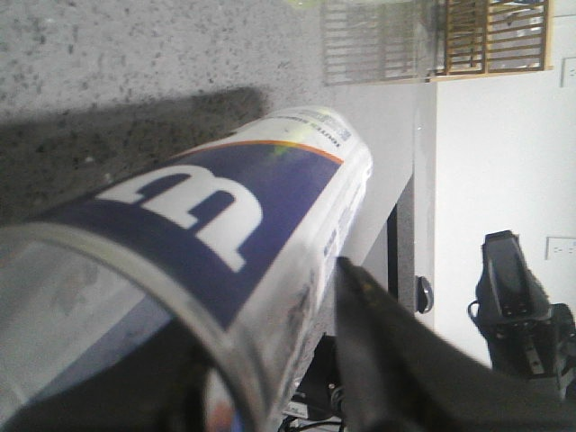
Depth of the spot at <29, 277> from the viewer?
It's about 133 millimetres away.
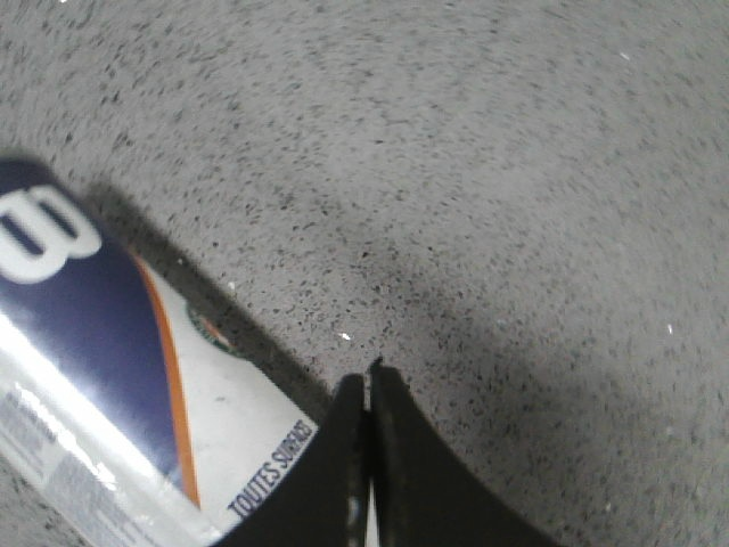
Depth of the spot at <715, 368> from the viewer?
It's about 251 millimetres away.
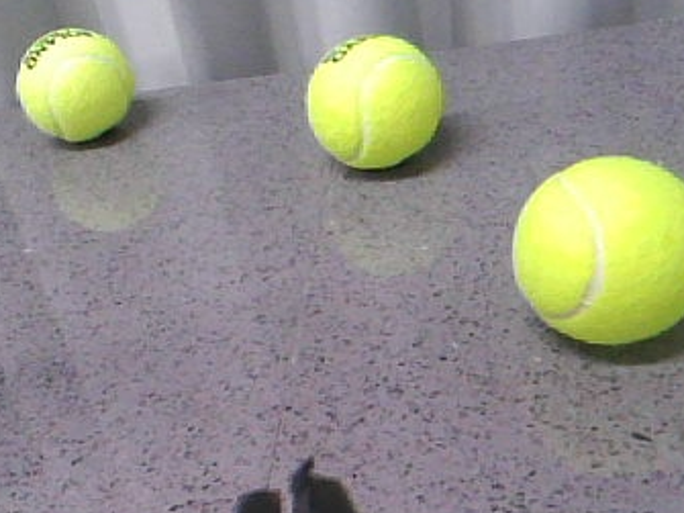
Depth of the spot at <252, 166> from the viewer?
It's about 548 millimetres away.
